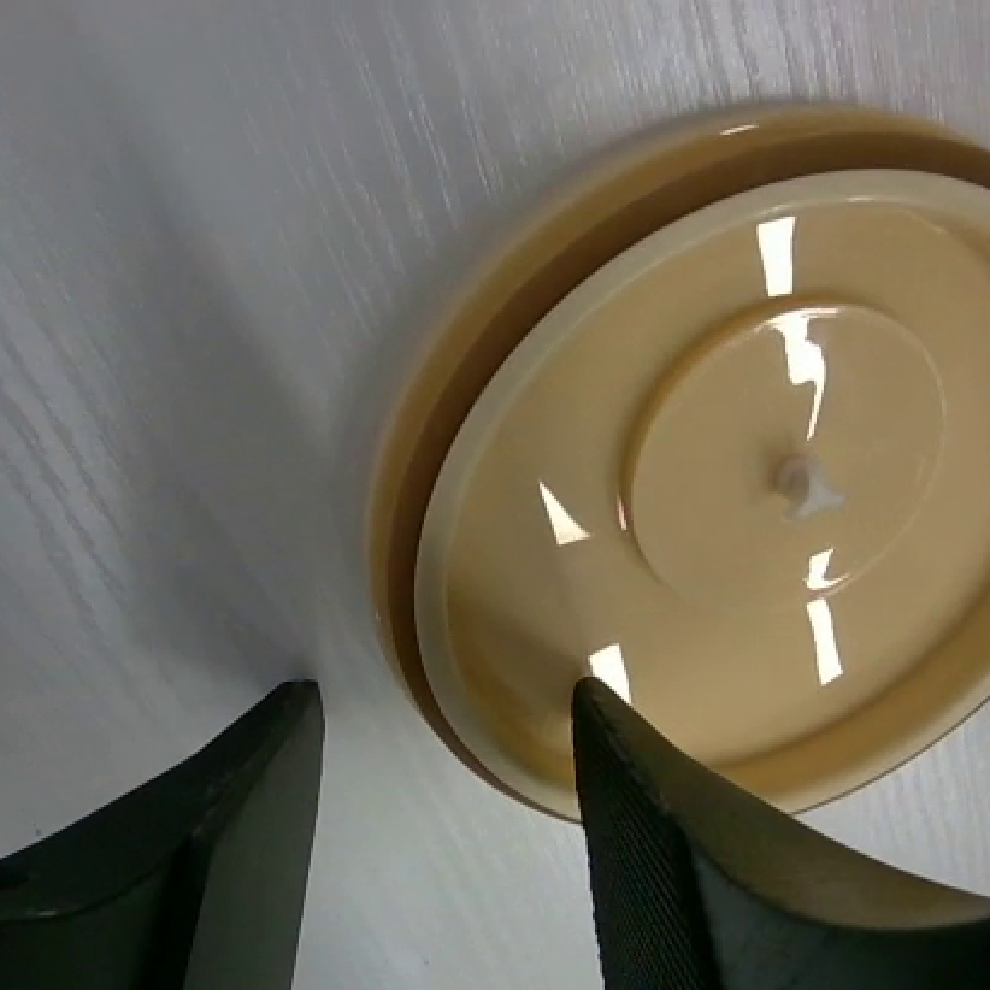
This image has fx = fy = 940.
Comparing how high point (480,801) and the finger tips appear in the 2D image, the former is lower.
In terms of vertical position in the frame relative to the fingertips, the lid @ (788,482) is further up.
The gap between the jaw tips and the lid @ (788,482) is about 6 cm.
